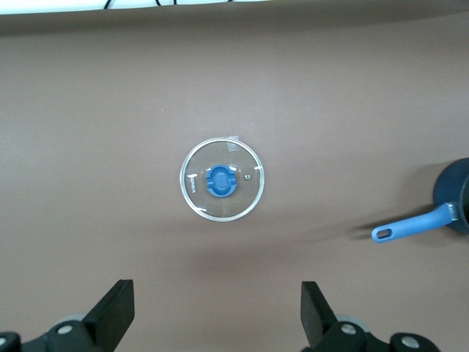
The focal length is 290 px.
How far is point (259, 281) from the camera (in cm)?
59.9
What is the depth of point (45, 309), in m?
0.608
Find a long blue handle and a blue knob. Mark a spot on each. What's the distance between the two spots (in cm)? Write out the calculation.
Long blue handle: pixel (442, 216), depth ≈ 50.3 cm
Blue knob: pixel (220, 177), depth ≈ 53.5 cm
Difference across the image ≈ 40.3 cm
Depth difference = 53.5 - 50.3 = 3.2 cm
Distance = sqrt(difference across the image^2 + depth difference^2) = sqrt(40.3^2 + 3.2^2) = 40.4 cm
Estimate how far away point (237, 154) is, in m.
0.584
